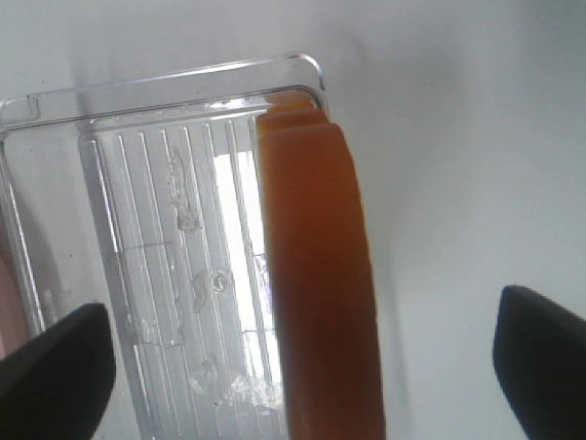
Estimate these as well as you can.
What's the distance to the surface at x=342, y=115 from the camera position?
A. 13.6 in B. 8.3 in
B
Give me the depth of the surface at x=170, y=425.
A. 6.7 in B. 10.8 in
B
What's the extra depth of the surface at x=154, y=159 beyond the surface at x=476, y=98?
A. 1.6 in B. 0.6 in C. 2.6 in D. 0.9 in
A
